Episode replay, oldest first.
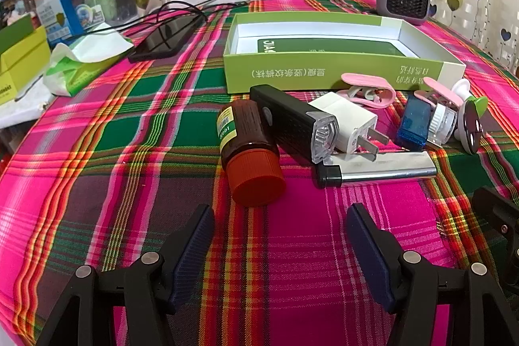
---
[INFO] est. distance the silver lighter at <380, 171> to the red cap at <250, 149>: 7.4 cm
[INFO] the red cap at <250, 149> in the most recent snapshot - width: 2.5 cm
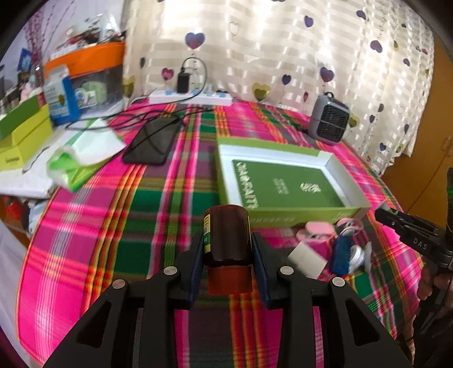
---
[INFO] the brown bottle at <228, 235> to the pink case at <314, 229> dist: 12.6 cm
